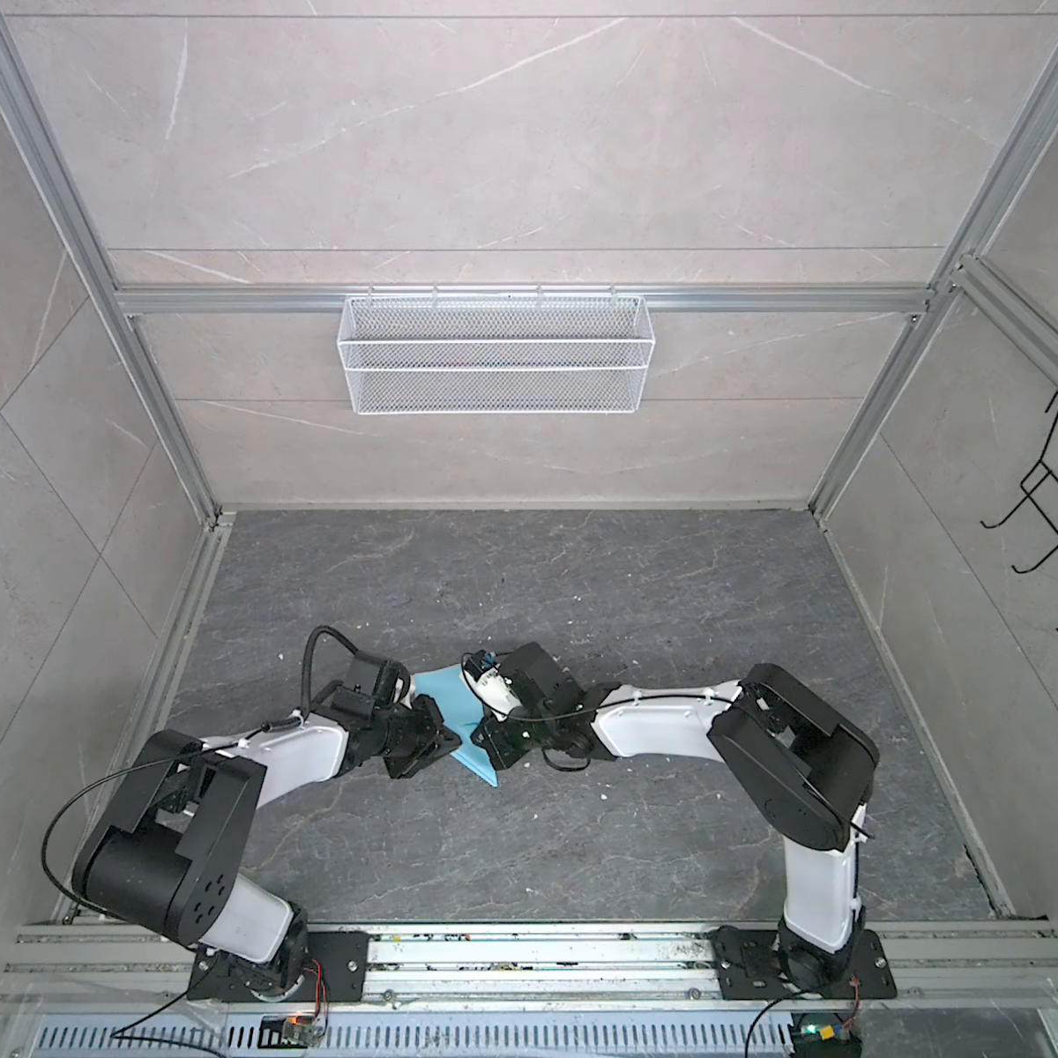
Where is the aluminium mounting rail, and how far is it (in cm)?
(72, 969), 75.9 cm
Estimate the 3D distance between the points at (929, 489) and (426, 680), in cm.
84.3
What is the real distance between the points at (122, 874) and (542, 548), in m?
0.848
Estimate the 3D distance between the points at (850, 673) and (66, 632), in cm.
114.5
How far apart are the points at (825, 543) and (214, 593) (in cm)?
114.1
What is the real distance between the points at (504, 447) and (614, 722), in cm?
64.0
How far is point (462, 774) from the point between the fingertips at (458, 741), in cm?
4.5
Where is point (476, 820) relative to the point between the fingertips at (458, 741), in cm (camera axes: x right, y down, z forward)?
2.6, 9.2, -4.7
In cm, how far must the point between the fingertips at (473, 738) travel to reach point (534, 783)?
10.6
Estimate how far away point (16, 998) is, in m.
0.732
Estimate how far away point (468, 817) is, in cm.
86.2
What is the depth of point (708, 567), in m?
1.150
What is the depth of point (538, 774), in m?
0.898
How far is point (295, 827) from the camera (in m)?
0.855
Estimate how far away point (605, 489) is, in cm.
125.2
